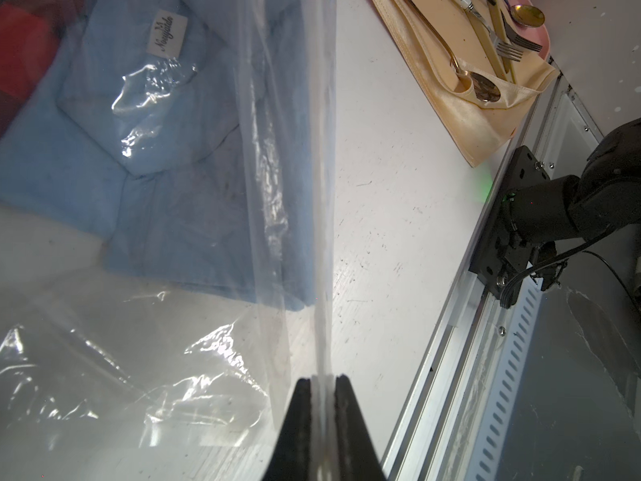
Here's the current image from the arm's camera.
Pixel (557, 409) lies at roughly 13 inches from the camera.
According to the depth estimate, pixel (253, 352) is 7 inches from the camera.
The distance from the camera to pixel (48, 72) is 5 inches.
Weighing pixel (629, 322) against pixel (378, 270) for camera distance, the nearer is pixel (378, 270).
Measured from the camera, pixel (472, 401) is 11 inches away.
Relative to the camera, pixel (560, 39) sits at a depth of 17 inches.
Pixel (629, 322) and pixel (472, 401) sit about 15 inches from each other.
